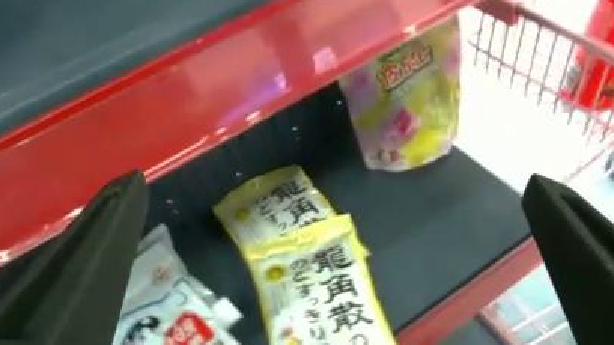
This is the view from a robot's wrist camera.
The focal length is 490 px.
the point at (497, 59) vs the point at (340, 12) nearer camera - The point at (340, 12)
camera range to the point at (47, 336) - 77 mm
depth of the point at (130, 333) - 521 mm
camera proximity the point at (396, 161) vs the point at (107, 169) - The point at (107, 169)
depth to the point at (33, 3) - 243 mm
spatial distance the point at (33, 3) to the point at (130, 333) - 381 mm
